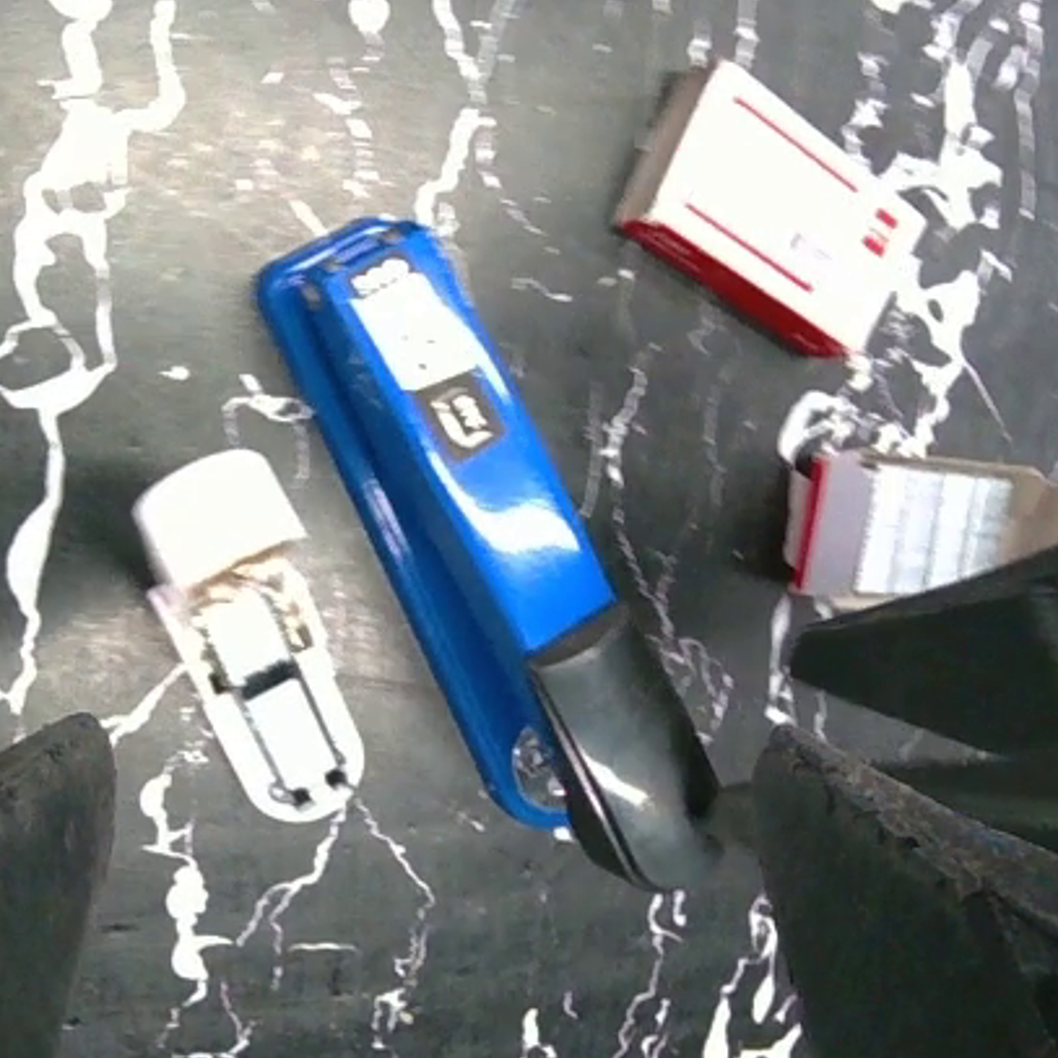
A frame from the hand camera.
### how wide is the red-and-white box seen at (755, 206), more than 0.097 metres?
No

